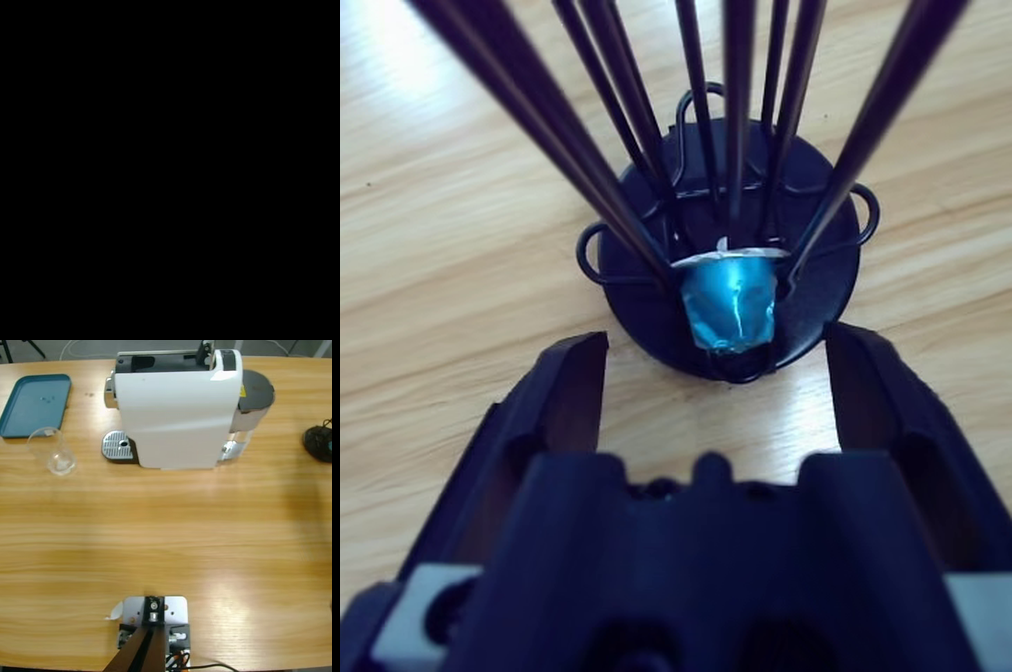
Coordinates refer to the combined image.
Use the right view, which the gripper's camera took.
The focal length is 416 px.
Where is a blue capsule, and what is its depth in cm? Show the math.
Position in the image: (730, 303)
Edge pixels: (714, 353), (730, 249)
Size in the image = √((730 - 714)² + (353 - 249)²) = 105 px
Real size ≈ 3.0 cm
Depth = focal length · real size / size in the image = 416 · 3.0 / 105 = 11.9 cm
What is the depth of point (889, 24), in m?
0.181
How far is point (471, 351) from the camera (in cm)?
18.8
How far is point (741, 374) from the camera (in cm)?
17.2
